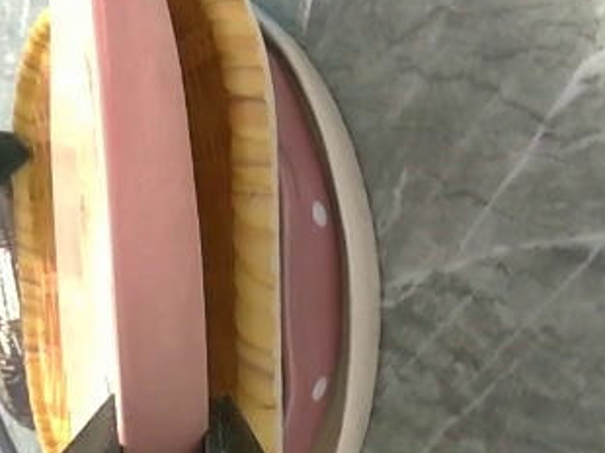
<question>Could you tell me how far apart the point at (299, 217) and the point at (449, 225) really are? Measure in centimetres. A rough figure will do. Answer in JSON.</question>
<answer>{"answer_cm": 4}</answer>
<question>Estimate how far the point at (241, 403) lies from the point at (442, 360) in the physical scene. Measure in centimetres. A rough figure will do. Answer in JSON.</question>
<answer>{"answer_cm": 7}</answer>
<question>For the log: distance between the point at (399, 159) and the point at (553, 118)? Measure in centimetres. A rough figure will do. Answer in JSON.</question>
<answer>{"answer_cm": 4}</answer>
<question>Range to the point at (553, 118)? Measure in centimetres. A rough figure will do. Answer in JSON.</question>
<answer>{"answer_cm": 17}</answer>
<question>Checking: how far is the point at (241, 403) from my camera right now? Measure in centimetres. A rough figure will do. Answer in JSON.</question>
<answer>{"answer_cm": 15}</answer>
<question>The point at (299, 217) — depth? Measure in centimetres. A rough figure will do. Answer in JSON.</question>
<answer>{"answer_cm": 18}</answer>
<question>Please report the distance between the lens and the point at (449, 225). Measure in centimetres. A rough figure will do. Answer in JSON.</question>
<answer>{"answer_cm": 19}</answer>
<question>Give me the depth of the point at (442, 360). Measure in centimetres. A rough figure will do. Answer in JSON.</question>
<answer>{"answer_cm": 19}</answer>
